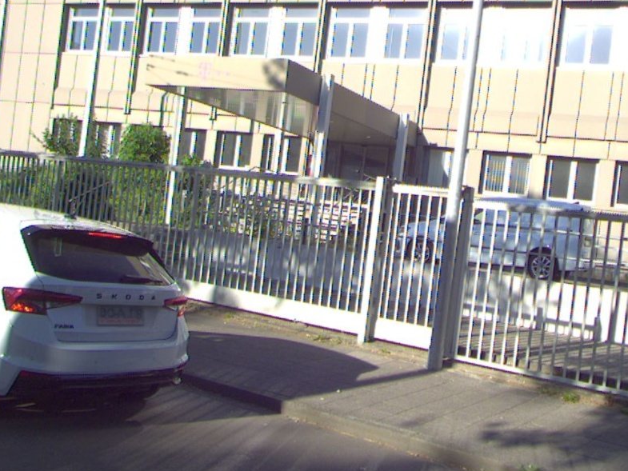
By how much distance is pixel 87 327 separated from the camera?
5.48 m

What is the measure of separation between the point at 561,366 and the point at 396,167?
727 inches

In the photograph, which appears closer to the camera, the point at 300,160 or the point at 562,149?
the point at 562,149

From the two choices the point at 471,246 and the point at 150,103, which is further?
the point at 150,103

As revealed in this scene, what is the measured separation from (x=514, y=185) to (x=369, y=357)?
24.4 metres

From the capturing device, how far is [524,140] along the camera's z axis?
91.0 ft

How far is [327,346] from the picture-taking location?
32.0 ft

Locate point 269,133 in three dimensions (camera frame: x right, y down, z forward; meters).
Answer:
(-1.80, -4.07, 32.74)

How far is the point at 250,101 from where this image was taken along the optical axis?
23505mm

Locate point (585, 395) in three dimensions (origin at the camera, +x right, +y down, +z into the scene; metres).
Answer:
(2.84, 1.61, 8.07)

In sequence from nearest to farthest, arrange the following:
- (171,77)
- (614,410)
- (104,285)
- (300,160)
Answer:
(104,285), (614,410), (171,77), (300,160)

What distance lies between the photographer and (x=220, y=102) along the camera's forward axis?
24.4 m

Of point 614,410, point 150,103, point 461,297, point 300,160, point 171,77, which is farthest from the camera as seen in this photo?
point 150,103

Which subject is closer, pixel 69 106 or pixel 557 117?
pixel 557 117

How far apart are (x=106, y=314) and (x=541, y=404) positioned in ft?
14.5

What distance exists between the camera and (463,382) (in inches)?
331

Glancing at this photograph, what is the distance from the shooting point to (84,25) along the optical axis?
125 feet

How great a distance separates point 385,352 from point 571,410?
2.52 meters

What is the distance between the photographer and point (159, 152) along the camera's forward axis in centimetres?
3210

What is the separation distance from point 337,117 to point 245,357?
1633cm

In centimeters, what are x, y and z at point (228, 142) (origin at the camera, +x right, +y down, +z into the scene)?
(-370, -391, 3496)

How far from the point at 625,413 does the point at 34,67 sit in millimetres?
36816

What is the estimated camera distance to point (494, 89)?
28.4 meters
